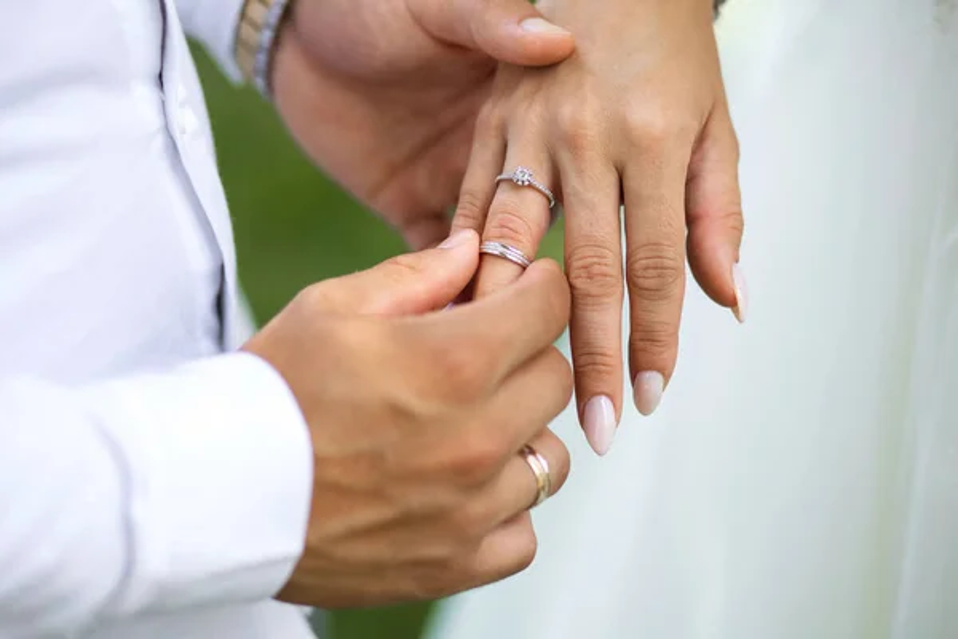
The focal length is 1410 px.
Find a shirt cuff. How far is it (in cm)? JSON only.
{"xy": [211, 481], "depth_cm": 44.9}
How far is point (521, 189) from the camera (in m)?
0.614
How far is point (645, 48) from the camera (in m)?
0.622
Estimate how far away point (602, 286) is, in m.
0.594
